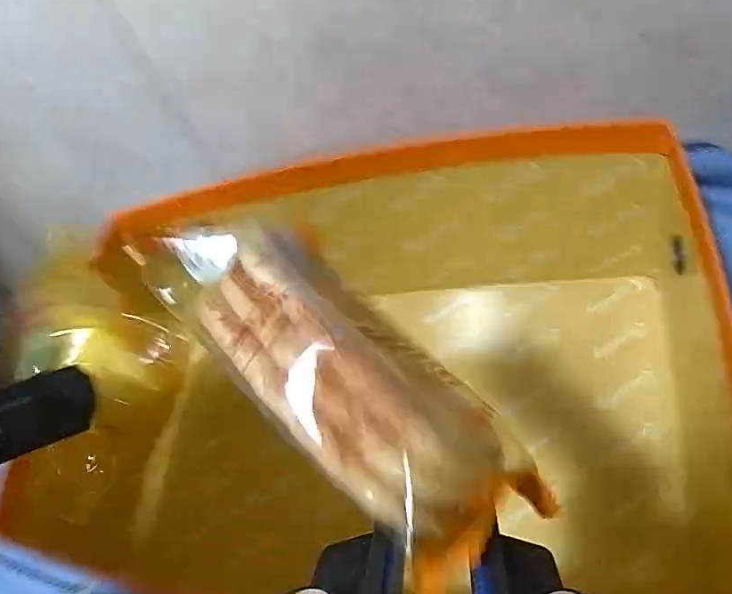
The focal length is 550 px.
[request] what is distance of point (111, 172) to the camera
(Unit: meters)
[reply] It's 0.41 meters away.
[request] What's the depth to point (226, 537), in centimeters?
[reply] 29 centimeters, roughly.
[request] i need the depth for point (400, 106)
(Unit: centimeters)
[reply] 32 centimeters, roughly.
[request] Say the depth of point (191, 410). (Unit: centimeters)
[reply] I'd say 36 centimeters.
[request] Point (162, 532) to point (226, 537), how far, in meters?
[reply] Roughly 0.05 meters in a straight line.
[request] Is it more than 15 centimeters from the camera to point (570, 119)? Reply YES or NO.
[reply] YES
